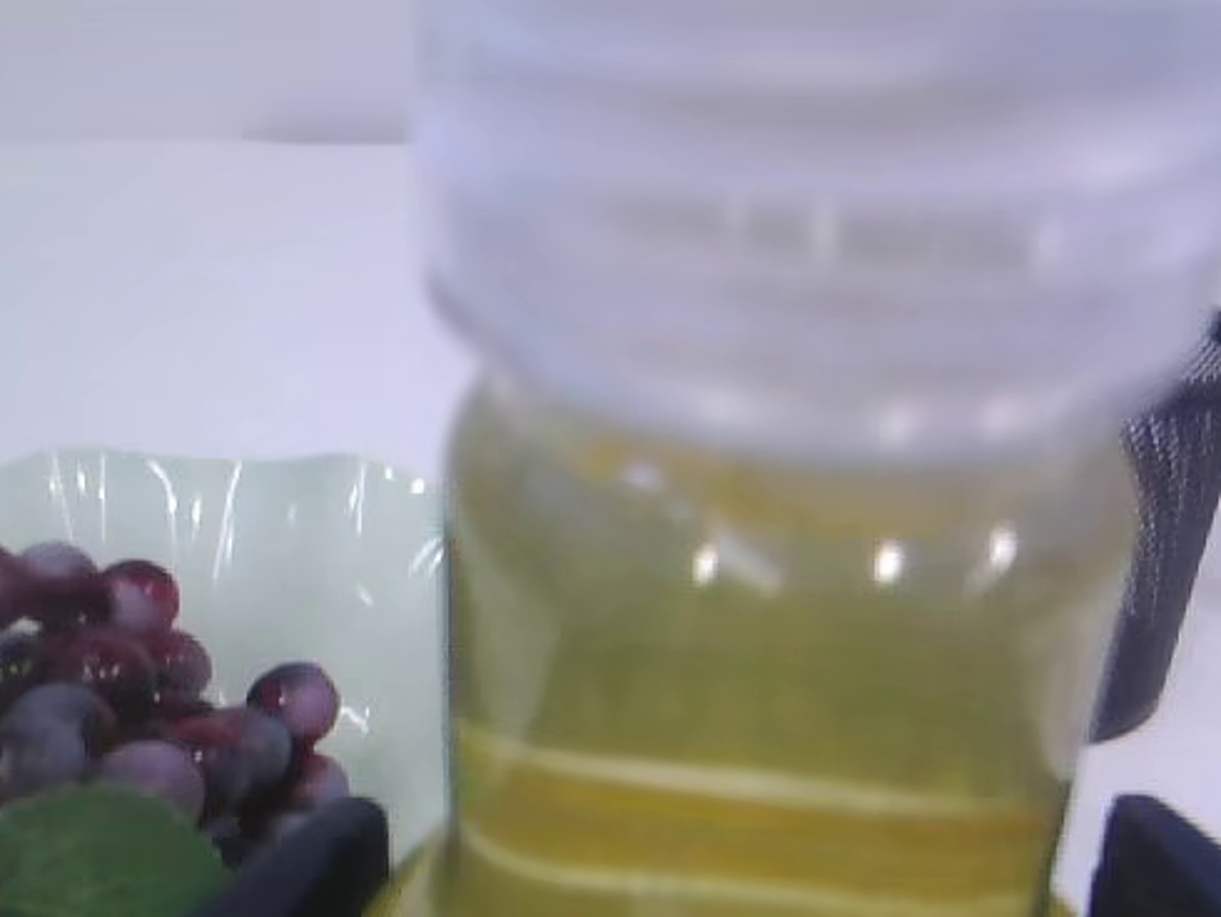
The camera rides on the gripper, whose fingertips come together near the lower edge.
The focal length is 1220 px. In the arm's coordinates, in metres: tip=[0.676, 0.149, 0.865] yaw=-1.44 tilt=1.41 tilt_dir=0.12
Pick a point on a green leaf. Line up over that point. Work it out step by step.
Green leaf: pixel (36, 913)
Where the gripper would land: below the image
Offset right in the image ≈ -0.099 m
Offset up in the image ≈ 0.040 m
Image right, in the arm's axes = (cos(yaw), sin(yaw)) = (cos(-1.44), sin(-1.44)) = (0.130, -0.991)
Image up, in the arm's axes = (-sin(yaw), cos(yaw)) = (0.991, 0.130)
Move = offset right × image right + offset up × image up = -0.099 × (0.130, -0.991) + 0.040 × (0.991, 0.130) = (0.027, 0.103) m
Target = tip + move = (0.676, 0.149) + (0.027, 0.103) = (0.703, 0.252) m
Distance to move = √(0.027² + 0.103²) = 0.106 m
Lined up before moving (within 0.02 m)? 0.106 ≥ 0.02, so no
